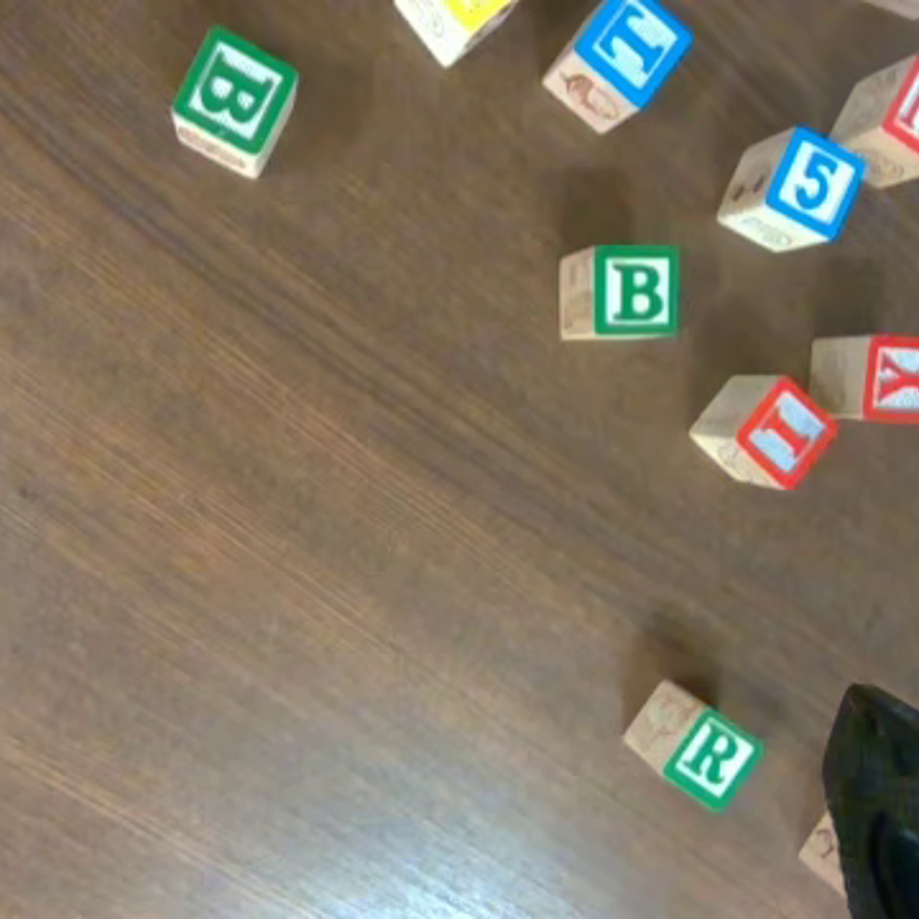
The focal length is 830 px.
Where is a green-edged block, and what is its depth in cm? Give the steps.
Pixel: (716, 756)
Edges: (692, 794), (737, 726)
Size in the image = √((737 - 692)² + (794 - 726)²) = 82 px
Real size ≈ 3.0 cm
Depth = focal length × real size / size in the image = 830 × 3.0 / 82 = 30.4 cm
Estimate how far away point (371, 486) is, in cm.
30.3
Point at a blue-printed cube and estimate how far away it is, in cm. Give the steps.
Pixel: (795, 182)
Edges: (739, 164), (846, 218)
Size in the image = √((846 - 739)² + (218 - 164)²) = 120 px
Real size ≈ 4.2 cm
Depth = focal length × real size / size in the image = 830 × 4.2 / 120 = 29.1 cm
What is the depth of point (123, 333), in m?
0.286
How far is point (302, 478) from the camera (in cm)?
29.9
